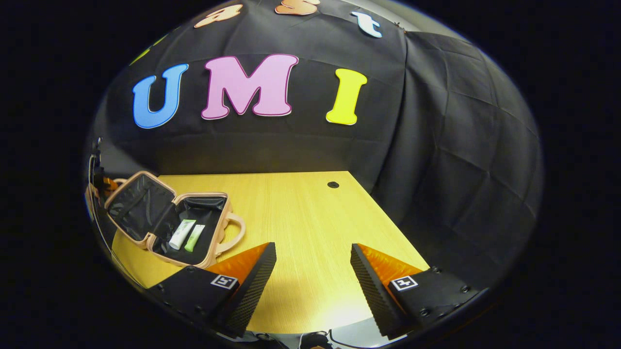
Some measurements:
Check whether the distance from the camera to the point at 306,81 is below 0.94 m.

yes

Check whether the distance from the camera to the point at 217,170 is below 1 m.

yes

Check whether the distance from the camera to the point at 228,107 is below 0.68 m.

yes

